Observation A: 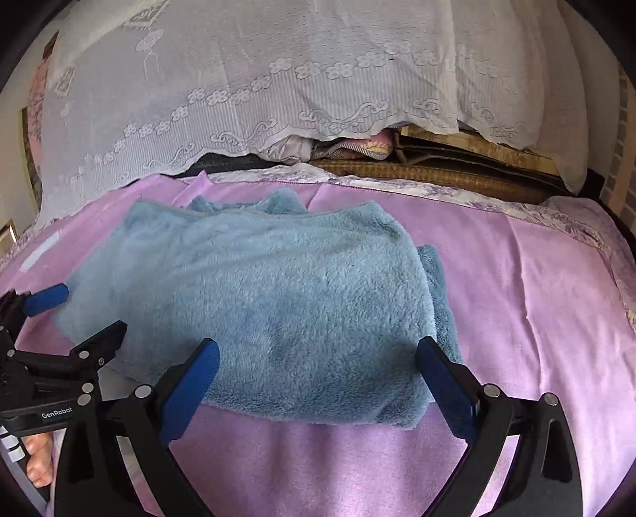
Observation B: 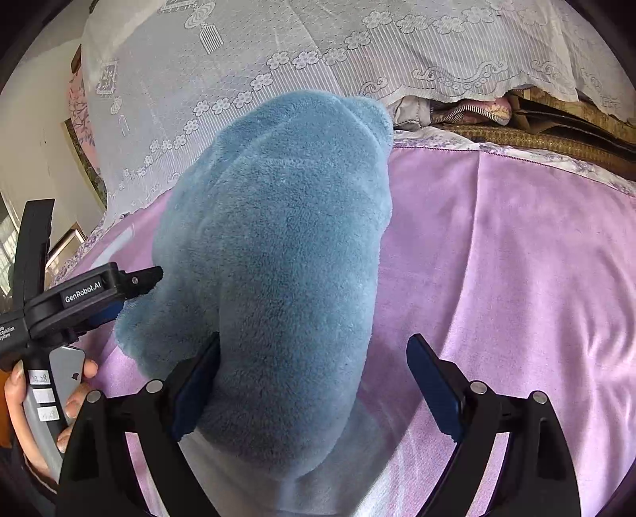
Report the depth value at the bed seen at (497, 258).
5.7 inches
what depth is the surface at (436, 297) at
5.7 inches
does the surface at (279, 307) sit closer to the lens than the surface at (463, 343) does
yes
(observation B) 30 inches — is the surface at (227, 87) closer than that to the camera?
yes
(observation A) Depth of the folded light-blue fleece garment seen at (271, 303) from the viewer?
5.7 inches
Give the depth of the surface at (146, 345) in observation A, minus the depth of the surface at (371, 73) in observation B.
-7.6 inches
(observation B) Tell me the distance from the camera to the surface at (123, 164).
23.6 inches
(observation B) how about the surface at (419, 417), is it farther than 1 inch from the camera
yes
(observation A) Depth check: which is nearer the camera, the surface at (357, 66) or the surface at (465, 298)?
the surface at (465, 298)
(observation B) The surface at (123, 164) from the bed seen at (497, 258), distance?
40.2 inches
